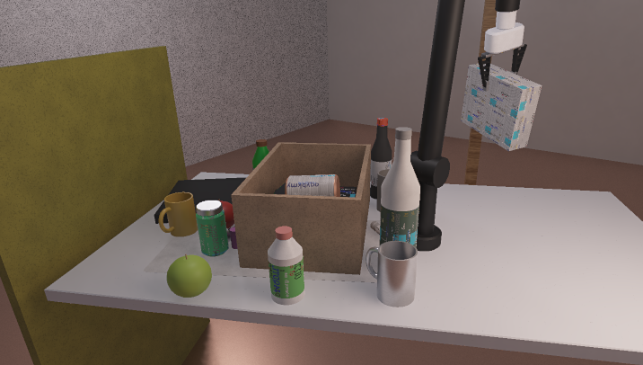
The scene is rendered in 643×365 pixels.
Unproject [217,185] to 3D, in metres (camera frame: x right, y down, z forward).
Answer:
(-0.314, 0.010, 1.301)

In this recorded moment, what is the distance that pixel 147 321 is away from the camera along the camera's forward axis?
4.357 ft

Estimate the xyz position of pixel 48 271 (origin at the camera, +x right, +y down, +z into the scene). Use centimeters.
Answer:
(-60.4, 19.6, 95.1)

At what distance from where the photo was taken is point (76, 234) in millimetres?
1030

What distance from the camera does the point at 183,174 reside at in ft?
4.95

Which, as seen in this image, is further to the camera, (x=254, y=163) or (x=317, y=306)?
(x=254, y=163)

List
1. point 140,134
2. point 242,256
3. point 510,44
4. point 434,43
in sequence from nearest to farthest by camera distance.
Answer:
point 434,43 → point 242,256 → point 510,44 → point 140,134

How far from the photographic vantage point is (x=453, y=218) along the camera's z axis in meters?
1.11

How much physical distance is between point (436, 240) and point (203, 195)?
0.67 meters

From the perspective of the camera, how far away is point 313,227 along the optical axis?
2.805 ft

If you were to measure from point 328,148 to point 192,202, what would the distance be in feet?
1.26

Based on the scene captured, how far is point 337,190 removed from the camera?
901 millimetres

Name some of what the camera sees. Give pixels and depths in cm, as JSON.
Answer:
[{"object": "box", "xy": [500, 106], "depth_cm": 105.4}, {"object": "mug", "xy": [179, 215], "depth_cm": 103.6}, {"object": "bottle", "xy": [380, 155], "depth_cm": 118.8}]

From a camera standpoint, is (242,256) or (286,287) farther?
(242,256)

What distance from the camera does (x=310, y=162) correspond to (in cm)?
120.0

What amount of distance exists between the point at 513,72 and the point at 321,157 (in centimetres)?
53.8

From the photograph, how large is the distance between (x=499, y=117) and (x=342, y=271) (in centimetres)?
56.5

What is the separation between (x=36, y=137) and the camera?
912 mm
